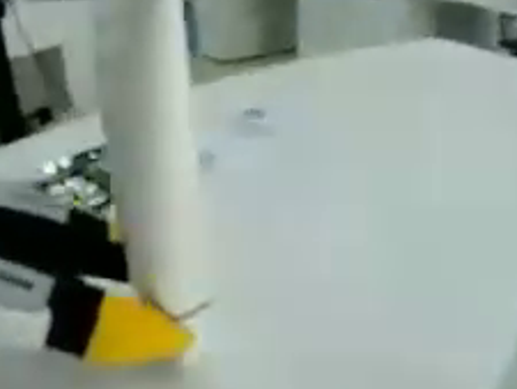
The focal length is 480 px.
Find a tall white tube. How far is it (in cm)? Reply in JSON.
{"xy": [143, 17], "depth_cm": 15.4}
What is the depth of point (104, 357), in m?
0.194
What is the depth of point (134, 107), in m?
0.170
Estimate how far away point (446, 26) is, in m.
2.560
